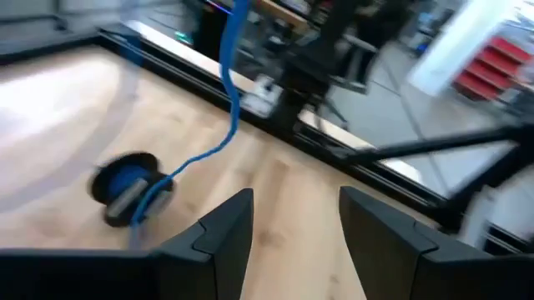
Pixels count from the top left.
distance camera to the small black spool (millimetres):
242
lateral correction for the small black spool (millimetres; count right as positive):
-131
